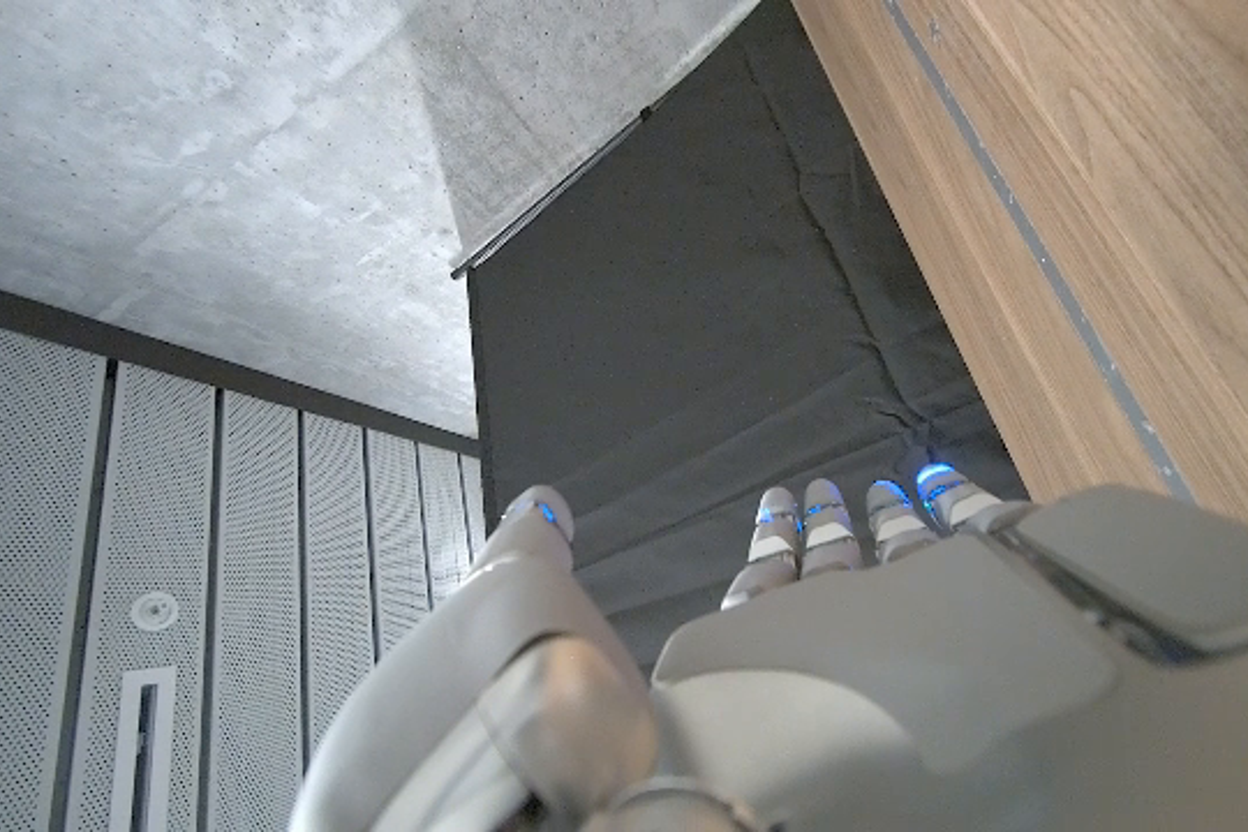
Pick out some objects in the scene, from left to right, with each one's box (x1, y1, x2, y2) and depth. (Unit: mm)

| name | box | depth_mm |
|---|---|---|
| black fabric curtain | [469, 0, 1024, 668] | 842 |
| wooden panel | [800, 2, 1162, 499] | 379 |

